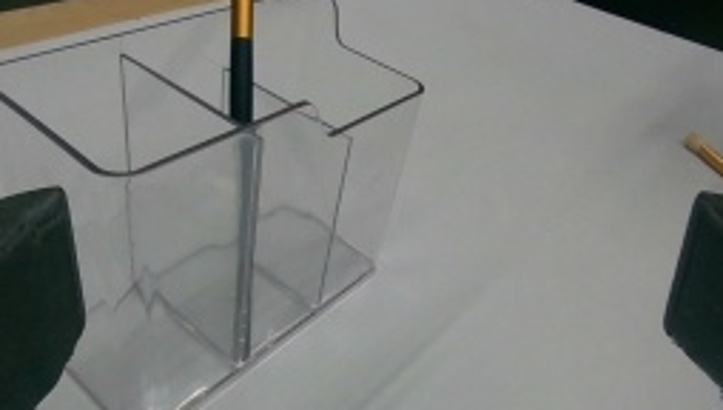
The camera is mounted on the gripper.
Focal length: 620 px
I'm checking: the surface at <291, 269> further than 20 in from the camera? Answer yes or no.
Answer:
no
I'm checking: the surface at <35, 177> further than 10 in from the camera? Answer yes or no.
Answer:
no
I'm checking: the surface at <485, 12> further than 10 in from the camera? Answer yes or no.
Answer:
yes
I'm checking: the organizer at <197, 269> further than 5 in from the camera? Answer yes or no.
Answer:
yes
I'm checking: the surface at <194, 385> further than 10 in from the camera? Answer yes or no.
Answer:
no
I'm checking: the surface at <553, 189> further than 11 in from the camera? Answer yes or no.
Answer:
yes
